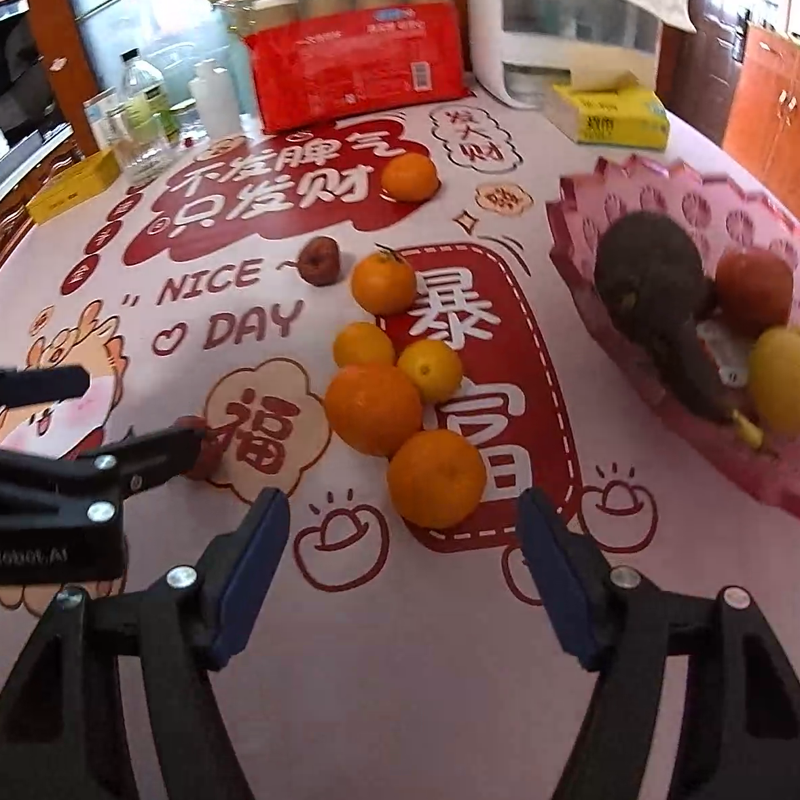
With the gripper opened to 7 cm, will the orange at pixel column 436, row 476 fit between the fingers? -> yes
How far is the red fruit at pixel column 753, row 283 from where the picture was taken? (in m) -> 0.180 m
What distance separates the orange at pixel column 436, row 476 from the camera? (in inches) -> 6.2 in
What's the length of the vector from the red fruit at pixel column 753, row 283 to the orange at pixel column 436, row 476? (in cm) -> 22.4 cm
